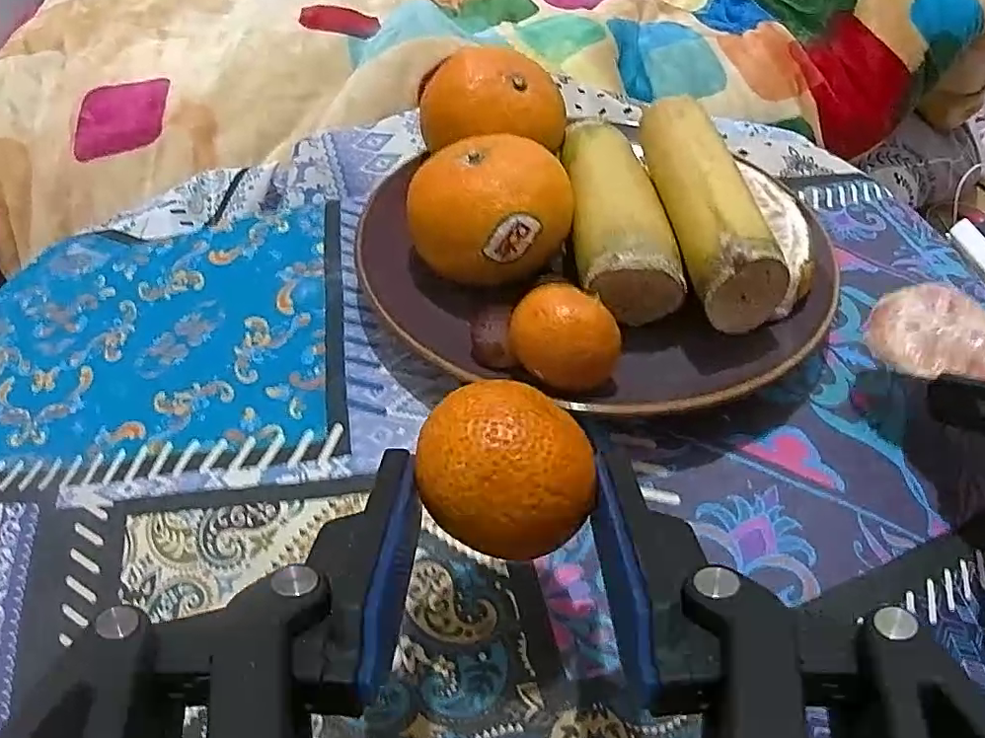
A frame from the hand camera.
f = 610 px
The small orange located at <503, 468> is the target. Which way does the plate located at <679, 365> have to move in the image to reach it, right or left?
left
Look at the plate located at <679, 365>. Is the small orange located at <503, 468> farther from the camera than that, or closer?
closer
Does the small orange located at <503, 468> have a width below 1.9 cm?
nope
